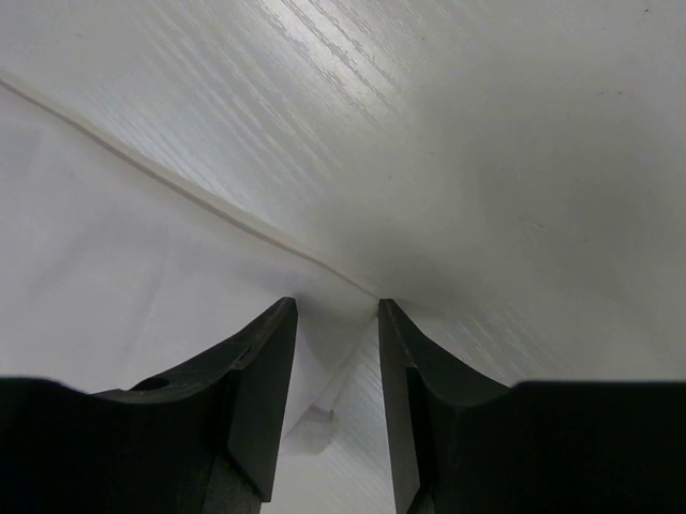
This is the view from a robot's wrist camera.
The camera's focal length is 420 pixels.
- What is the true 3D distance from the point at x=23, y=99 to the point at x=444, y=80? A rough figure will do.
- Approx. 6in
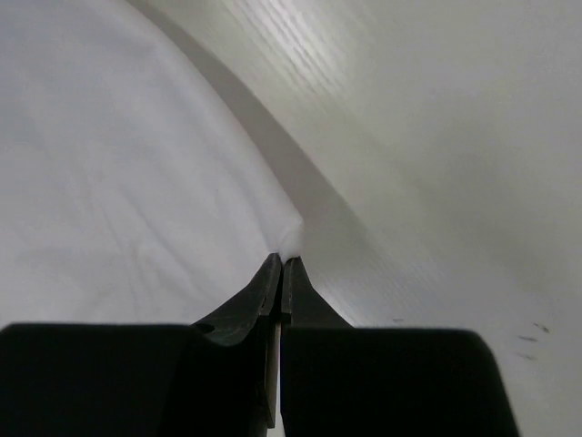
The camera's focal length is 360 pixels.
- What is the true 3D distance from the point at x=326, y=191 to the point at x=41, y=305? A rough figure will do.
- Approx. 10in
